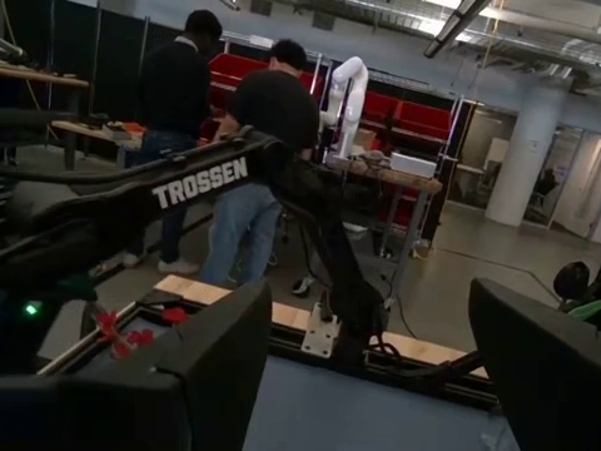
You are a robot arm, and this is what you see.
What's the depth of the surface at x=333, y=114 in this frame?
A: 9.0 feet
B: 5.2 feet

A

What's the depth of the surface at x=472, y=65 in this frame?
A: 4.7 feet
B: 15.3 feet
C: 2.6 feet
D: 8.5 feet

B

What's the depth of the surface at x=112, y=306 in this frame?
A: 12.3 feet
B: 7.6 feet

B

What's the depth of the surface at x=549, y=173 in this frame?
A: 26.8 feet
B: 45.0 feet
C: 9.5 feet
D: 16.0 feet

D

